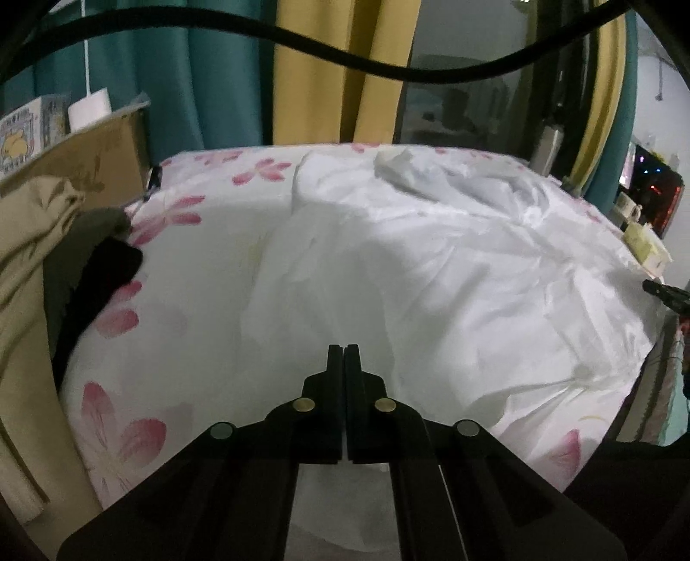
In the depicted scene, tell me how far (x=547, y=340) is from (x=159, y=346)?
278mm

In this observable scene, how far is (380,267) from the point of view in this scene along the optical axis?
204mm

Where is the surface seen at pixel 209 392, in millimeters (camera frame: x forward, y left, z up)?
(121, 71, -59)

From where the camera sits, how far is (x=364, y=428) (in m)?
0.071

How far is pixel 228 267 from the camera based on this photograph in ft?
0.636

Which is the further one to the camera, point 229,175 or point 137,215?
point 229,175

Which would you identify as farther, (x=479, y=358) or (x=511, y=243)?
(x=511, y=243)

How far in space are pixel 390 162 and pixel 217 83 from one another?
319mm

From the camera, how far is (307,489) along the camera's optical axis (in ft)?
0.302

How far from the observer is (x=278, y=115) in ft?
1.293

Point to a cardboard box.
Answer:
(77, 156)

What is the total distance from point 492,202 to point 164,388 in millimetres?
400

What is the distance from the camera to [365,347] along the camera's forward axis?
0.152 meters

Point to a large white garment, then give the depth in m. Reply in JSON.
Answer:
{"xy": [431, 268], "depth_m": 0.207}

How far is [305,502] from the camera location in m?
0.087

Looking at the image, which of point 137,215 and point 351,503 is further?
point 137,215

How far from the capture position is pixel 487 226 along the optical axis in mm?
272

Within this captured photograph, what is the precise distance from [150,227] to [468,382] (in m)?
0.322

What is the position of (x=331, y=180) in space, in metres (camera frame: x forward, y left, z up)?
(0.322, 0.013, 0.132)
